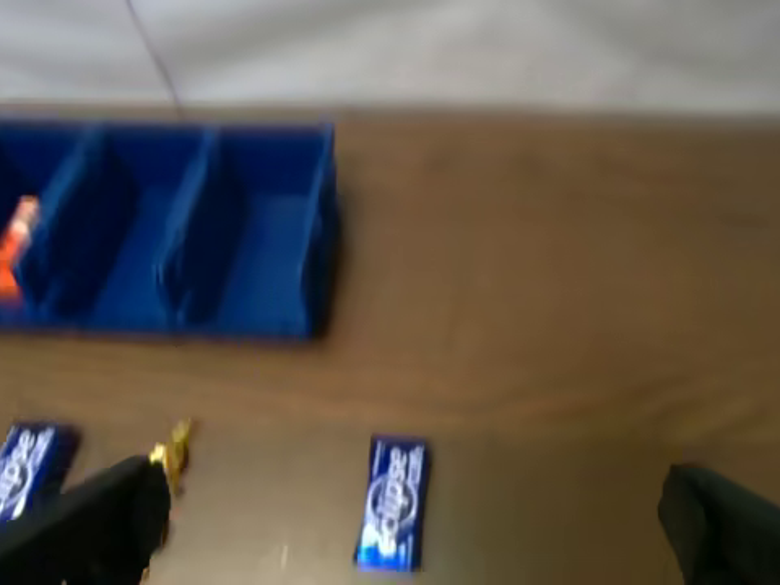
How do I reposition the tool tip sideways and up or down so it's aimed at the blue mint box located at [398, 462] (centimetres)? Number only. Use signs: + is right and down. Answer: -1.7, 17.7
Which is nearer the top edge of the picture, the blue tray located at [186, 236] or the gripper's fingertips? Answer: the blue tray located at [186, 236]
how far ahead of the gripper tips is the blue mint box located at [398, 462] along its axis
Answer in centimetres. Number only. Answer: 17.3
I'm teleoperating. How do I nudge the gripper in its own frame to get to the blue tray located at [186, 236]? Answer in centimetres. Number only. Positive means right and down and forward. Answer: -16.9, 6.5, 27.2
